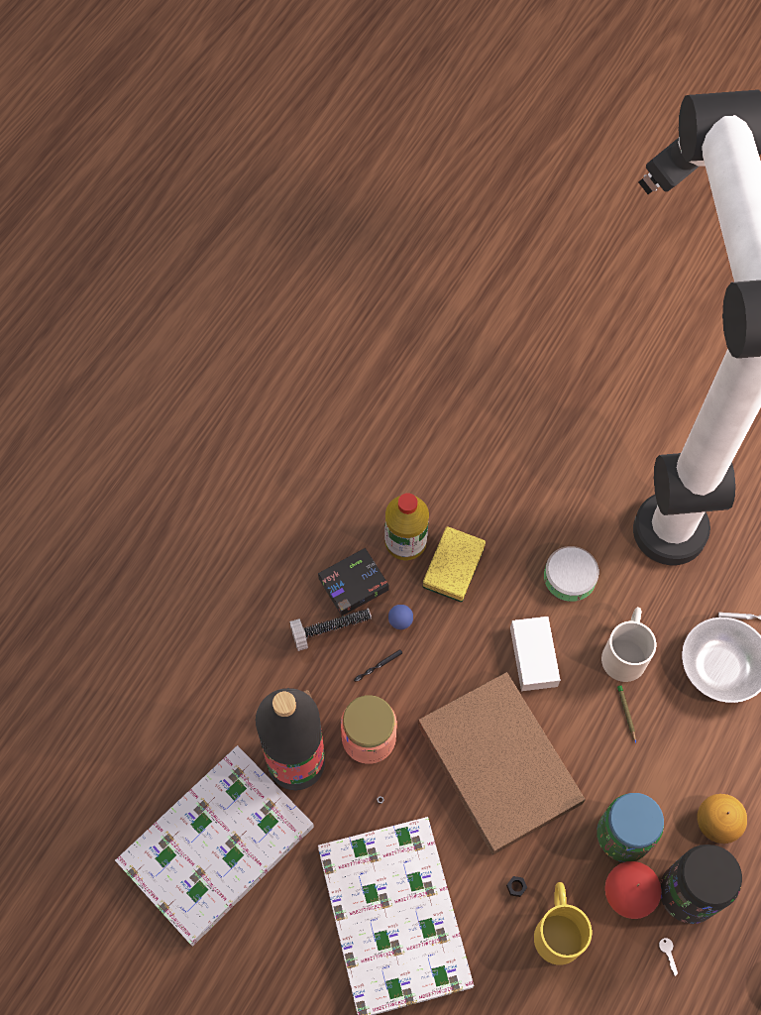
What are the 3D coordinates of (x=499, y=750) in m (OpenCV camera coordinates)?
(0.180, 0.366, 2.035)

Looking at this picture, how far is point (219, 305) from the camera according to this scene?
7.894ft

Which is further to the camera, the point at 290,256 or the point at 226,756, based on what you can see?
the point at 290,256

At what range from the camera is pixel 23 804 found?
6.667 feet

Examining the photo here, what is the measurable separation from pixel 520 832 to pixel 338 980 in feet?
1.10

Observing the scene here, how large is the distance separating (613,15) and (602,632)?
1306 millimetres

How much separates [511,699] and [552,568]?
228mm

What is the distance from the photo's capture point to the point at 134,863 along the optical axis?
77.55 inches

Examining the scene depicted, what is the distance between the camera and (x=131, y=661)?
2.13 meters

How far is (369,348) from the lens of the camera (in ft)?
7.78

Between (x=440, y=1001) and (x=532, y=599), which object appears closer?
(x=440, y=1001)

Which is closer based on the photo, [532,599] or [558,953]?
[558,953]

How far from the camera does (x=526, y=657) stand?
2.10 metres

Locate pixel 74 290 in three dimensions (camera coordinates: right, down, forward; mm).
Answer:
(-546, -387, 2418)

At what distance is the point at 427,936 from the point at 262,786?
0.32m

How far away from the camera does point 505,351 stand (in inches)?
93.26

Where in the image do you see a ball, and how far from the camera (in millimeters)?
(400, 617), 2119 millimeters

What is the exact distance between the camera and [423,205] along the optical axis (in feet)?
8.20
